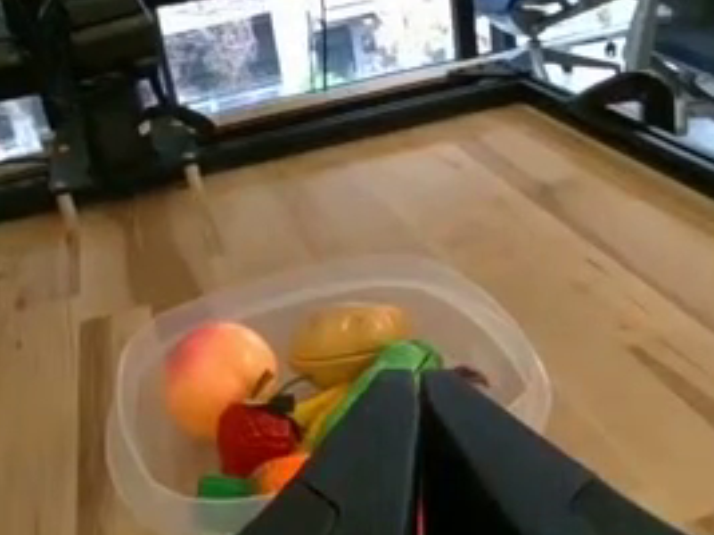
[INFO] closer to viewer the spot at <127, 44> vs the spot at <135, 429>: spot at <135, 429>
[INFO] farther one between the spot at <228, 407> and the spot at <308, 28>: spot at <308, 28>
[INFO] the spot at <613, 458> distance from lens (cm): 36.1
[INFO] the spot at <340, 127> depth (from camera) (cm): 81.0
[INFO] depth to the spot at <504, 228> (cm): 58.5
